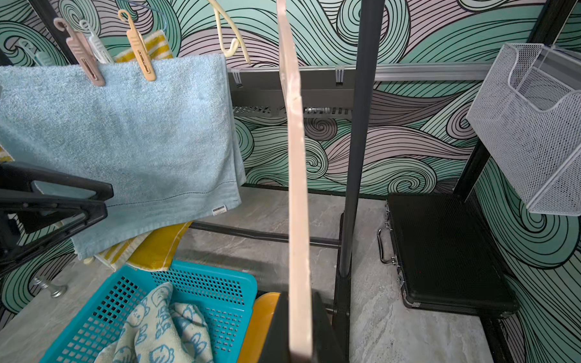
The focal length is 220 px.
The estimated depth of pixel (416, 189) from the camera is 28.3 inches.
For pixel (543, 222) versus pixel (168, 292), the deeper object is pixel (168, 292).
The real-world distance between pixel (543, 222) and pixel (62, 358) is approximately 36.9 inches.
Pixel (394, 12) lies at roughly 18.1 inches from the camera.
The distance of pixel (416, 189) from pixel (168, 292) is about 30.5 inches.
